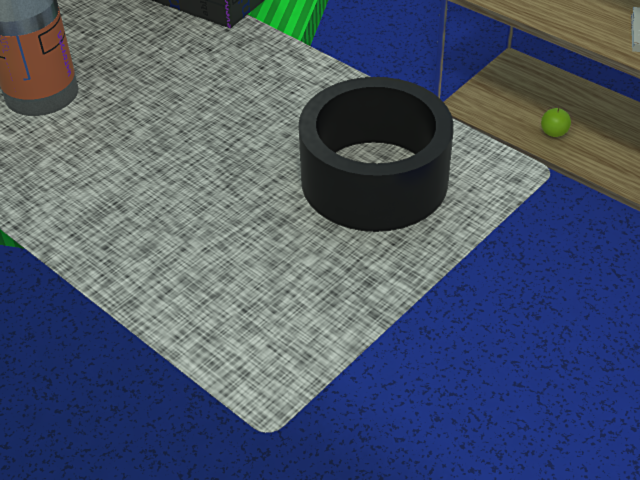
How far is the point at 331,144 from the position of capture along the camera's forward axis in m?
0.664

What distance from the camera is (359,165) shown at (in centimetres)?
59.1

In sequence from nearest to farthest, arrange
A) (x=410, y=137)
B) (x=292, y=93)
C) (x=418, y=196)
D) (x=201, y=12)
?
1. (x=418, y=196)
2. (x=410, y=137)
3. (x=292, y=93)
4. (x=201, y=12)

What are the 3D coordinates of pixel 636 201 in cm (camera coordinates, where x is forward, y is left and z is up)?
(195.8, -63.3, 7.7)

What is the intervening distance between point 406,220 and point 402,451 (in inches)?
40.89

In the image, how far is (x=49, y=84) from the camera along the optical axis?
0.694m

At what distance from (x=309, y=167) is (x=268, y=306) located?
9.4cm

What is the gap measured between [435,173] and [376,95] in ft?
0.259

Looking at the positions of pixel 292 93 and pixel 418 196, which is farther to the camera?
pixel 292 93

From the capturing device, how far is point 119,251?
61.2 cm

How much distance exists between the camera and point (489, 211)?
0.630 metres

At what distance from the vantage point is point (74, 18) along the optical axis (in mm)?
796

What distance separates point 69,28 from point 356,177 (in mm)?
326

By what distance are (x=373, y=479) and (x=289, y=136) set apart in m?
0.986

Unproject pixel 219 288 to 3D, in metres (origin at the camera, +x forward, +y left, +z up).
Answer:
(0.589, 0.060, -0.029)

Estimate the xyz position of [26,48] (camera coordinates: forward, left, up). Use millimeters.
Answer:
(668, 200, 131)

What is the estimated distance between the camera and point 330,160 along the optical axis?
0.595 meters

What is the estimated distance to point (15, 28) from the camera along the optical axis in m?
0.656

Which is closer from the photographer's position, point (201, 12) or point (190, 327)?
point (190, 327)

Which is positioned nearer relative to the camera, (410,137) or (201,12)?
(410,137)

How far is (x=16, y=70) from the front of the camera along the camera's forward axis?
26.76 inches

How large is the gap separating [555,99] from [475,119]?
19.7cm

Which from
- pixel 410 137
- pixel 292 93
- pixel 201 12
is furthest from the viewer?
pixel 201 12
